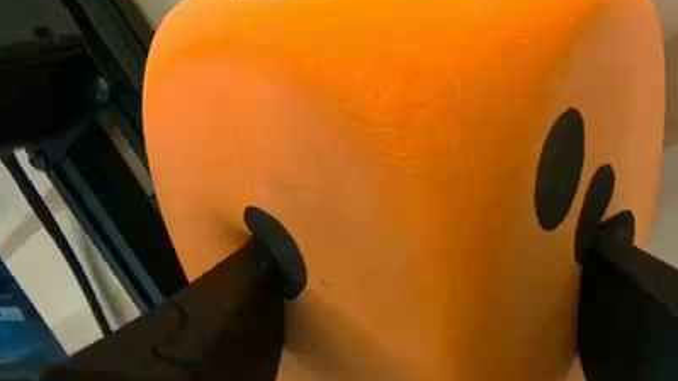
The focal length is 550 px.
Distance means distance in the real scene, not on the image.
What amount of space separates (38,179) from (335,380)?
13.8 cm

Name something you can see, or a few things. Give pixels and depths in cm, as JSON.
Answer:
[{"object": "orange dotted die", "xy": [398, 162], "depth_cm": 6.7}]

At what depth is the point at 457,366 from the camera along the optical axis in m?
0.08

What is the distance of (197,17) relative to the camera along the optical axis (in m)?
0.09

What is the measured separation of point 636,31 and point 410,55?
0.04 metres

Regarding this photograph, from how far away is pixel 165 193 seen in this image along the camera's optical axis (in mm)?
105

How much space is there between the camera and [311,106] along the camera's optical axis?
0.07 metres

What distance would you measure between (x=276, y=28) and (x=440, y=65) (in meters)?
0.02

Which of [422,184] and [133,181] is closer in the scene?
[422,184]

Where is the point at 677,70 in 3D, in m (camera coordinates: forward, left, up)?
(0.115, -0.075, 0.026)

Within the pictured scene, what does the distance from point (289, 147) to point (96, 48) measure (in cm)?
13.4

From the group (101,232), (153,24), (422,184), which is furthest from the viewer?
(101,232)

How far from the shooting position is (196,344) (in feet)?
0.21

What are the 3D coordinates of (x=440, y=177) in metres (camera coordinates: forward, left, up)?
(0.067, -0.012, 0.002)

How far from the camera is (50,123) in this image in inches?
6.80

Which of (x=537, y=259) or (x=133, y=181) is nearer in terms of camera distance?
(x=537, y=259)

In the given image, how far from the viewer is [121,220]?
0.20m

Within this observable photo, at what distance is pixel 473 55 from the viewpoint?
6.4 cm
